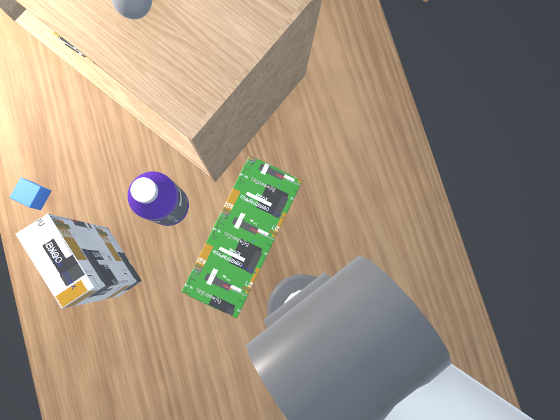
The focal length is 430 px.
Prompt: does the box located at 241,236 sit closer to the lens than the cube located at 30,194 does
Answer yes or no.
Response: Yes.

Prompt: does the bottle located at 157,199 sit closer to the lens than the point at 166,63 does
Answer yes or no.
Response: No.

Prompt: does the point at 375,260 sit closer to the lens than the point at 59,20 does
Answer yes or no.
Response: No.

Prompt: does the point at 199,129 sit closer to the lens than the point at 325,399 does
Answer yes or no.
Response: No.

